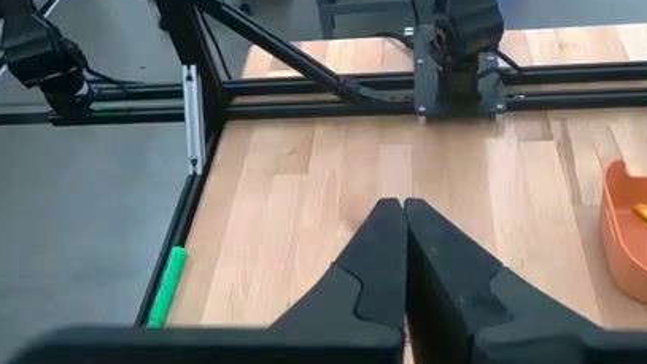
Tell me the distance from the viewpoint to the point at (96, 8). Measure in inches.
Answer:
103.5 inches
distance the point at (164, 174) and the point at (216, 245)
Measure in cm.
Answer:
131.9 centimetres
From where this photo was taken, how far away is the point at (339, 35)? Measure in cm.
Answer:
212.3 centimetres
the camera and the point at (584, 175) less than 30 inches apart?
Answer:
Yes
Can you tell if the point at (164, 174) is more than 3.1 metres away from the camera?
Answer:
No
